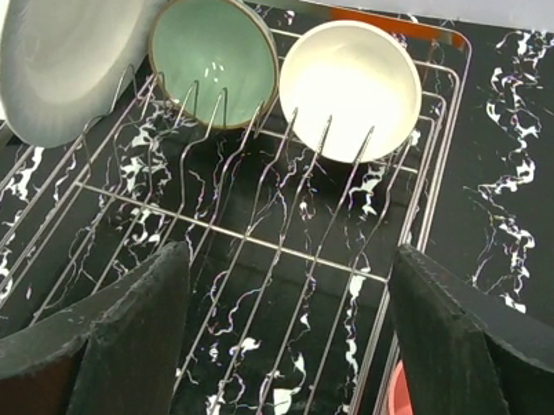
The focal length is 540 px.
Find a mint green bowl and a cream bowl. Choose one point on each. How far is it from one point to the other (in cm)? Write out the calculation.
Mint green bowl: pixel (212, 46), depth ≈ 47.6 cm
Cream bowl: pixel (347, 76), depth ≈ 44.6 cm
Difference in the image plane ≈ 12.0 cm
Depth difference = 47.6 - 44.6 = 3.0 cm
Straight-line distance = √(difference in the image plane² + depth difference²) = √(12.0² + 3.0²) = 12.4 cm
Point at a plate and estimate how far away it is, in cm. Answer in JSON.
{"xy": [75, 32], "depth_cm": 39.0}
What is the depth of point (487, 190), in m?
0.484
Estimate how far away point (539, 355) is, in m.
0.074
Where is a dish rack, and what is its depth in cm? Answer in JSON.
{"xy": [292, 232], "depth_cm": 46.3}
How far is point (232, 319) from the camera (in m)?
0.420
